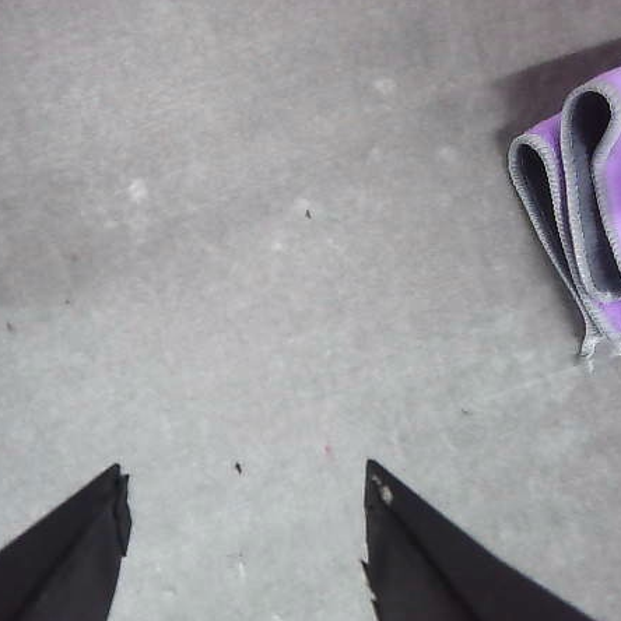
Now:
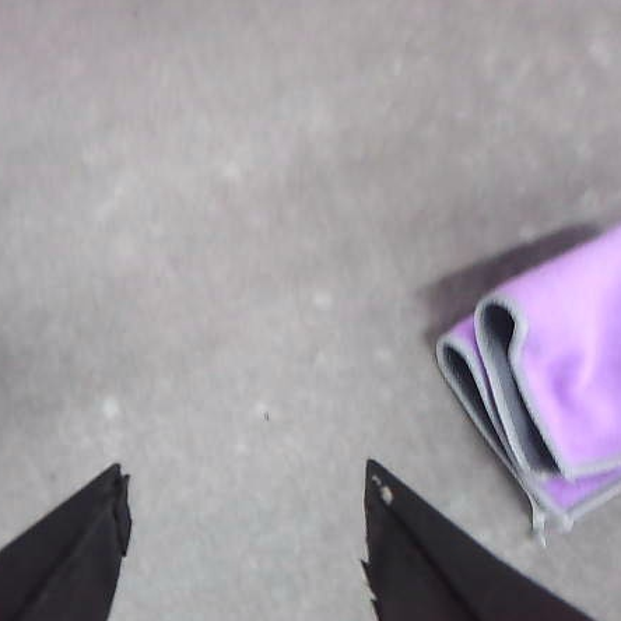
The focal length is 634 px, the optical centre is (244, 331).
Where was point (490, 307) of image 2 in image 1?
[584, 97]
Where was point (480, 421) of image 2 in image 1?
[544, 235]
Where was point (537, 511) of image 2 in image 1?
[591, 333]
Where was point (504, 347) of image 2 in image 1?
[589, 150]
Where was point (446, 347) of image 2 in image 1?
[522, 146]
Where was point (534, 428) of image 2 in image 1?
[607, 244]
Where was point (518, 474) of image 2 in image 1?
[577, 293]
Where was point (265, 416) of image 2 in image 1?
[306, 212]
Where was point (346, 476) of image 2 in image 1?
[387, 284]
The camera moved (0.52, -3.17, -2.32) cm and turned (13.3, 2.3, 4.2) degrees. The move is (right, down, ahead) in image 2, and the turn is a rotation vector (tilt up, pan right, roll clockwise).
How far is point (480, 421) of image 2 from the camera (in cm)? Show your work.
In image 1: (544, 235)
Lens distortion: small
Without the rotation = (544, 235) rotated by (-13.3, -2.3, -4.2) degrees = (508, 363)
Disparity in y = 363 - 421 = -58 px
Pixels from centre = 363 - 331 = 32 px
Depth = (focal length * move down - pixels from centre * move ahead) / disparity = (634 * (-3.17) - 32 * (-2.32)) / (-58) = (-2009.78 - (-74.24)) / (-58) = -1935.54 / (-58) = 33.4 cm
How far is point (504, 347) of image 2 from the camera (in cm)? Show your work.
In image 1: (589, 150)
Lens distortion: small
Without the rotation = (589, 150) rotated by (-13.3, -2.3, -4.2) degrees = (535, 282)
Disparity in y = 282 - 347 = -65 px
Pixels from centre = 282 - 331 = -49 px
Depth = (focal length * move down - pixels from centre * move ahead) / disparity = (634 * (-3.17) - (-49) * (-2.32)) / (-65) = (-2009.78 - 113.68) / (-65) = -2123.46 / (-65) = 32.7 cm
